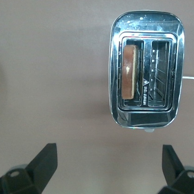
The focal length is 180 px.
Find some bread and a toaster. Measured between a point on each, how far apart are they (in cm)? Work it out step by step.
Bread: pixel (130, 71), depth ≈ 34.6 cm
Toaster: pixel (147, 69), depth ≈ 37.2 cm
Difference across the image ≈ 3.5 cm
Depth difference = 37.2 − 34.6 = 2.6 cm
Total distance = √(difference across the image² + depth difference²) = √(3.5² + 2.6²) = 4.4 cm
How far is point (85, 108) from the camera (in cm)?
57.4
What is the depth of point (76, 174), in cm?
61.6
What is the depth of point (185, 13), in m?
0.528
